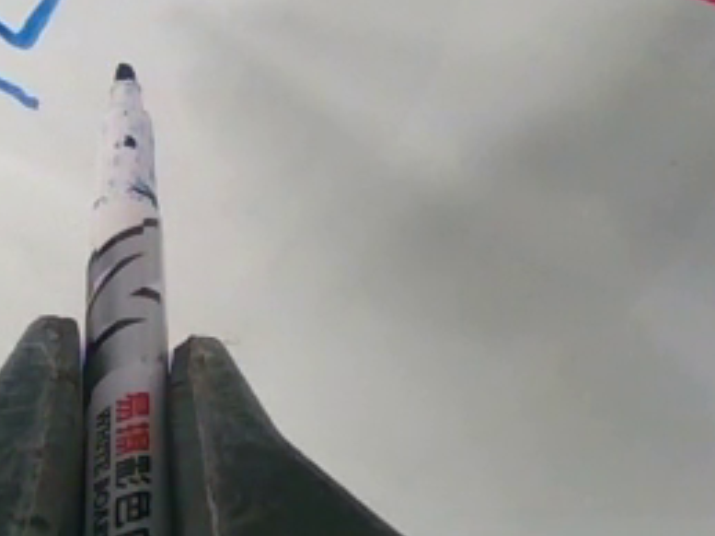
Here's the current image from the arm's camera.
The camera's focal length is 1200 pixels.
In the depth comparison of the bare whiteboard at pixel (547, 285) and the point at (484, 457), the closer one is the bare whiteboard at pixel (547, 285).
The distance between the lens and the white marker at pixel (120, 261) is 5.5 inches.
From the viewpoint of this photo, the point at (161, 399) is 4.7 inches away.
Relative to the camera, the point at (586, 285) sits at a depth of 8.0 inches.
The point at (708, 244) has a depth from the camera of 7.4 inches.
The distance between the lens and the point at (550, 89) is 7.1 inches.
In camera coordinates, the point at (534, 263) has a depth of 8.1 inches.
